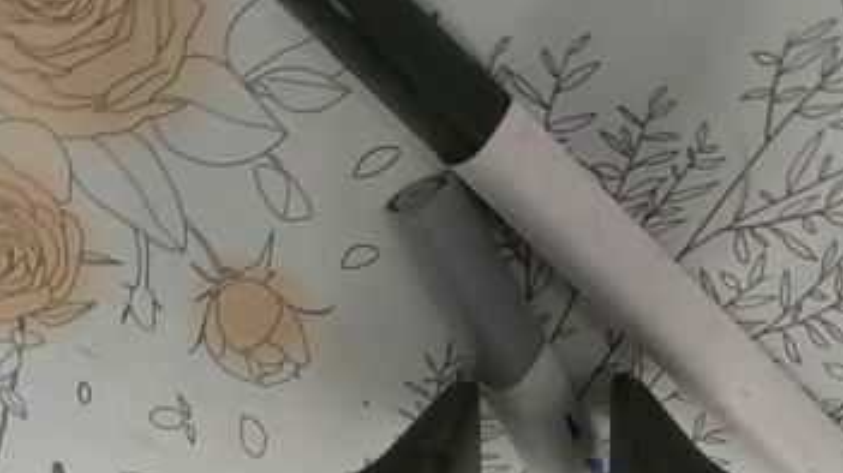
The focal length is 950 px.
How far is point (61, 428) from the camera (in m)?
0.15
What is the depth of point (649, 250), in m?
0.14
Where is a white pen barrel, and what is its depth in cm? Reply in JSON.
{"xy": [522, 171], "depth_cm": 12.5}
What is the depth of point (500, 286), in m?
0.14
